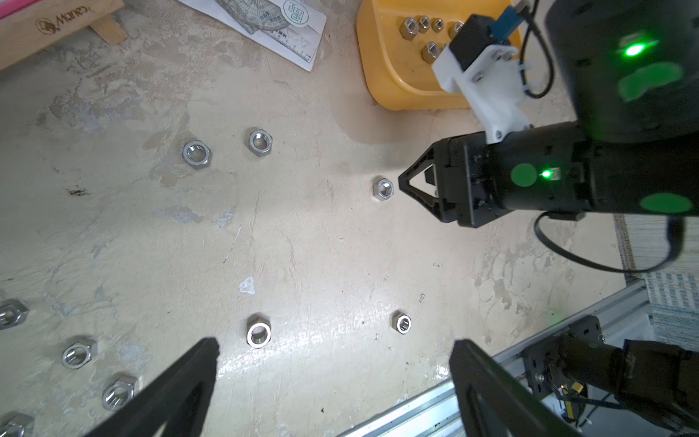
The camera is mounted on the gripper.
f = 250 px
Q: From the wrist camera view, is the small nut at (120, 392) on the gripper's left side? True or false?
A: True
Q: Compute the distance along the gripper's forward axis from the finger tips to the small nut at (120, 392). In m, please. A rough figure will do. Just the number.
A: 0.06
